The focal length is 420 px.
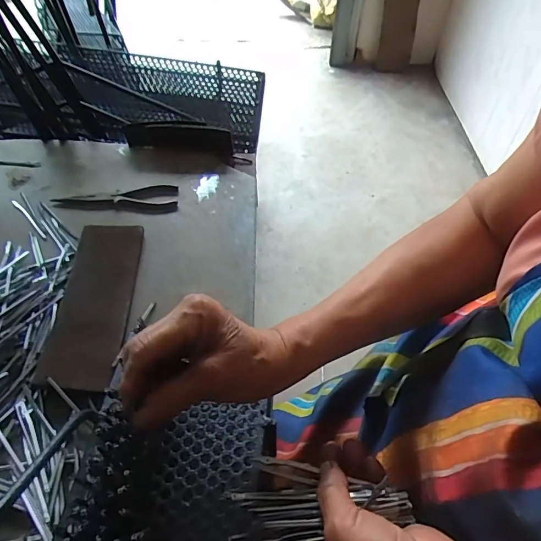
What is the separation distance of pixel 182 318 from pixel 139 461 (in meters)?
0.15

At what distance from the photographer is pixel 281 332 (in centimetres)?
31.5

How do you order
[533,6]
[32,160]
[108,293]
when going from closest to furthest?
[108,293]
[32,160]
[533,6]

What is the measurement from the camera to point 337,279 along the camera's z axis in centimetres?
121.9

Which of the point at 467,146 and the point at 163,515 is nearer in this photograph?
the point at 163,515

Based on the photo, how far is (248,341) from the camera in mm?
284

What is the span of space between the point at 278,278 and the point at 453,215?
899mm

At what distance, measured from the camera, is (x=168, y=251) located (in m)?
0.61

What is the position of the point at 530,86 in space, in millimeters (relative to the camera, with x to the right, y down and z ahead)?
(820, -581, 1333)

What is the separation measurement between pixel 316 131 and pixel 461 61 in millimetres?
636

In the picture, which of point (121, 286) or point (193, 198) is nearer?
point (121, 286)

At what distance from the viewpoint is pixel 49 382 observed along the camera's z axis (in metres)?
0.45

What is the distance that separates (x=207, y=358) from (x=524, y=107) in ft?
4.95

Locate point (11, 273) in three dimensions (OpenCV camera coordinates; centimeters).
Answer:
(-33.8, 0.4, 55.3)

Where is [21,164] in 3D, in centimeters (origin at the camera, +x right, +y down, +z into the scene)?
(-42.2, -17.9, 71.6)

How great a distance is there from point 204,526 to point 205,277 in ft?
1.05

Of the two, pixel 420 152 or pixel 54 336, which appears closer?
pixel 54 336

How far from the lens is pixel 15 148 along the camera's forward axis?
75.0 cm

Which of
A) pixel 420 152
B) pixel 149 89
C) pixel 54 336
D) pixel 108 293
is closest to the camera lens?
pixel 54 336

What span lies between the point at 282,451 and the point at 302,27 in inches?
103.50

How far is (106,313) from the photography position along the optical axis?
0.53m

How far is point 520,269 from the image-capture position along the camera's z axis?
247 millimetres

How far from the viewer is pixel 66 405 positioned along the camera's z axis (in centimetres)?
44.2
